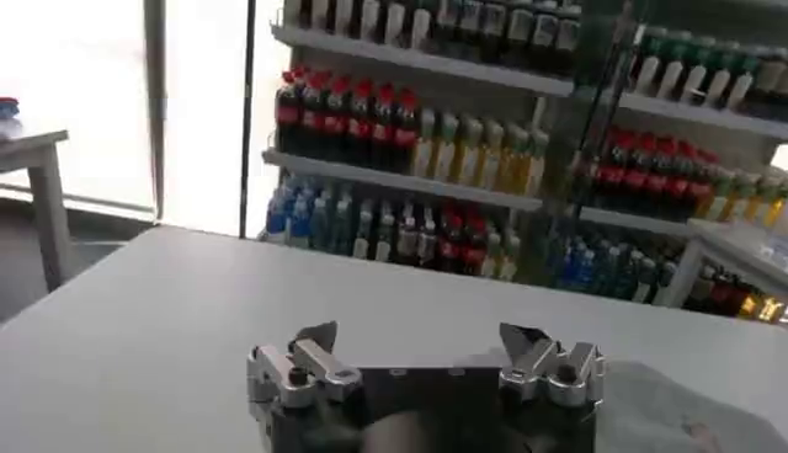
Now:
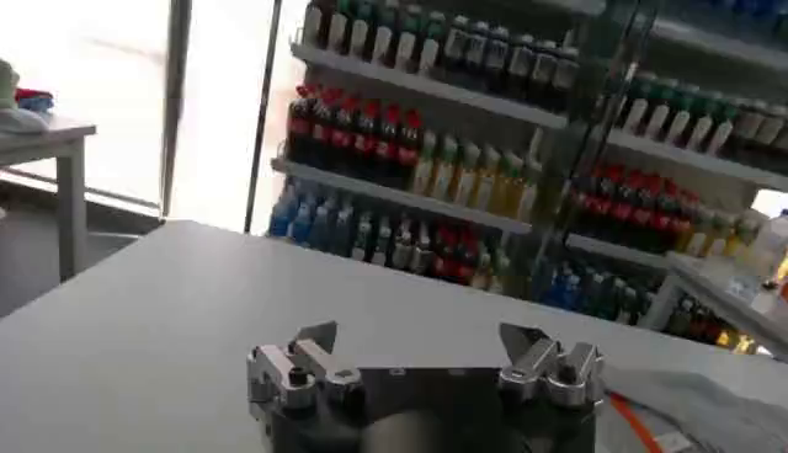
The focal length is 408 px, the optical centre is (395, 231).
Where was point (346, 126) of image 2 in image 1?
[338, 110]
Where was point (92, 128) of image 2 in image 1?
[63, 133]
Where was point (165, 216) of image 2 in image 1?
[159, 219]
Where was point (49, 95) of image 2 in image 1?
[14, 100]
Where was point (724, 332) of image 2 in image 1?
[749, 297]
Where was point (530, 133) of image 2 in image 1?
[532, 103]
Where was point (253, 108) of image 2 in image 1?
[237, 102]
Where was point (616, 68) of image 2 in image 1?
[624, 25]
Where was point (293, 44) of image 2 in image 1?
[274, 26]
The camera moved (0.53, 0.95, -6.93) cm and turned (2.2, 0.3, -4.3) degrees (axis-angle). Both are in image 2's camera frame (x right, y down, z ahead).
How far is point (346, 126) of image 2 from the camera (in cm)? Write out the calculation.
In image 1: (338, 110)
Lens distortion: small
Corrected for the turn = (338, 110) rotated by (-2.2, -0.3, 4.3) degrees = (345, 123)
Parallax in y = 123 − 126 = -3 px, too small to triangulate
Estimated depth ≈ 129.7 cm
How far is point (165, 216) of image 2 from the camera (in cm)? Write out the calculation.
In image 1: (159, 219)
Lens distortion: small
Corrected for the turn = (159, 219) rotated by (-2.2, -0.3, 4.3) degrees = (157, 217)
Parallax in x = 157 − 165 = -8 px, too small to triangulate
Estimated depth ≈ 212.0 cm
